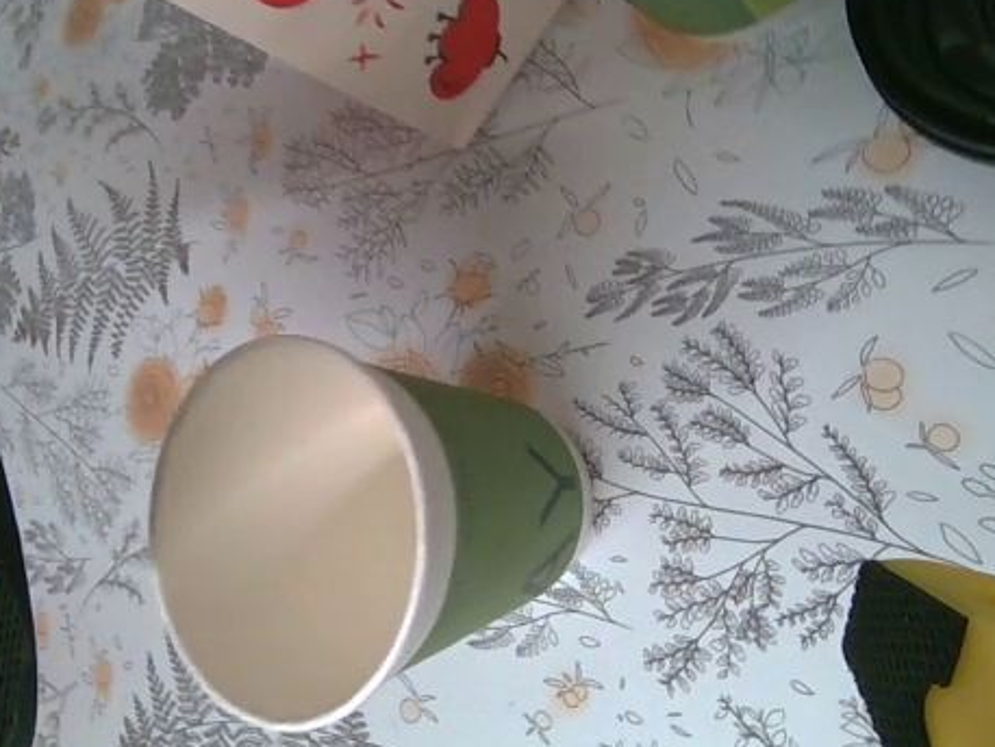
> Current distance from fingertips to the cup near x=313, y=533? Reply in plain English.
My estimate: 14.3cm.
